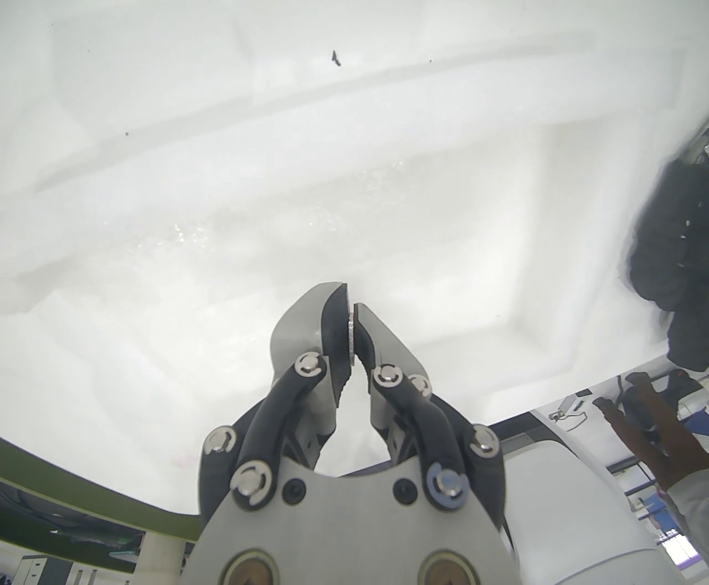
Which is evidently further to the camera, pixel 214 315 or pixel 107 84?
pixel 214 315

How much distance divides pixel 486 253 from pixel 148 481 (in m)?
0.37

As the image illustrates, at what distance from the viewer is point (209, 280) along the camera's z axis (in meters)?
0.13

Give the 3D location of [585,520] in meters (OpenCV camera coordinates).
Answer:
(0.354, 0.325, 0.353)

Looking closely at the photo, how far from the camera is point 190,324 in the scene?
0.14m

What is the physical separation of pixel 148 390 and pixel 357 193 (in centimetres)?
18.4

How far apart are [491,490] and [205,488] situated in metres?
0.07

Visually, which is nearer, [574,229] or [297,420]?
[297,420]

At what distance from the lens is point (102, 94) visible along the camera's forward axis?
89mm

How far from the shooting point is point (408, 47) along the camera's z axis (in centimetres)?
9.6

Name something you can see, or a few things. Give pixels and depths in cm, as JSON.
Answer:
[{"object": "recessed tray floor", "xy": [387, 194], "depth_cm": 11.8}, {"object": "small silver metal key", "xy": [349, 339], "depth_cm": 12.6}]

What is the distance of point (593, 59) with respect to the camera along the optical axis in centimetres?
10.4

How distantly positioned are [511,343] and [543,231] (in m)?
0.08

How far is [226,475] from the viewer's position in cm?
6.6

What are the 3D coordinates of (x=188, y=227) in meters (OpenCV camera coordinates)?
(-0.071, -0.033, 0.114)

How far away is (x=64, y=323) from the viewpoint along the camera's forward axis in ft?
0.43

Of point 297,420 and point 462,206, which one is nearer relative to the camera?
point 297,420

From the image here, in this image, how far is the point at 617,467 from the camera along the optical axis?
138.86 inches
